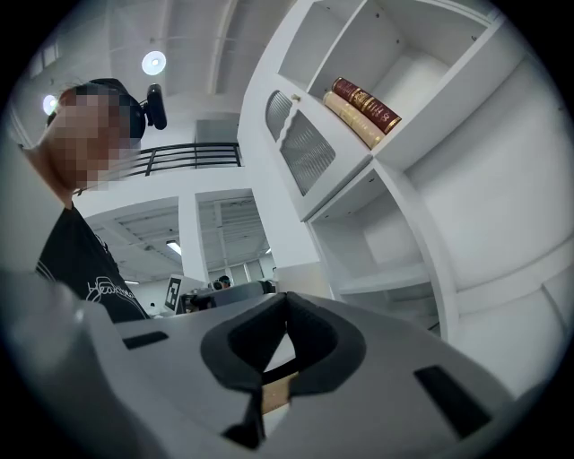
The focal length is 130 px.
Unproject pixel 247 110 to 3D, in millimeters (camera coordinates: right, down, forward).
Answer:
(-583, -1693, 1560)

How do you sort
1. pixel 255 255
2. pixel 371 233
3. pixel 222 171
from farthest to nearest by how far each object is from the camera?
pixel 255 255 → pixel 222 171 → pixel 371 233

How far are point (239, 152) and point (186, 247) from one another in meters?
1.898

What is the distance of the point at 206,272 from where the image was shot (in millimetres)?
1292

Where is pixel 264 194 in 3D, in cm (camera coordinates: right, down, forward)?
(-25.8, -37.1, 146.4)

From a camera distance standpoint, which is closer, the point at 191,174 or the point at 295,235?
the point at 295,235

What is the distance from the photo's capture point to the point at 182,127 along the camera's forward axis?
2279 millimetres

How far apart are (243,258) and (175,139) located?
14.017 ft

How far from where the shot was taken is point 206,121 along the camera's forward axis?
253.6cm

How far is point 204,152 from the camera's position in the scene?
2141mm

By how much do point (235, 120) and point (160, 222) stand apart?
2943 millimetres

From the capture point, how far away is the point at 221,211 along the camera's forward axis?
7.590 feet

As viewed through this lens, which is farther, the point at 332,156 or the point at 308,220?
the point at 308,220

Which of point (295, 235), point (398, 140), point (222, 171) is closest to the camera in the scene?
point (398, 140)

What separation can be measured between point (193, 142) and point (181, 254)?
8.246 ft

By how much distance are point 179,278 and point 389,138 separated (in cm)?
43.5

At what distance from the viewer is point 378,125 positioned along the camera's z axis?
20.2 centimetres

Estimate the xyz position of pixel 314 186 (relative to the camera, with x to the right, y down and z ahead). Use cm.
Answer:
(7.7, -11.9, 37.4)

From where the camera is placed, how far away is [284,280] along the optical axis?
7.44 inches

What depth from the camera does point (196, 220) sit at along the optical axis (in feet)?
4.504

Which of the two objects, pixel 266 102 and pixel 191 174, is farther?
pixel 191 174

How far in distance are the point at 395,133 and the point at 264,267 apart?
552.5cm

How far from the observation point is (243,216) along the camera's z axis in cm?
282.5
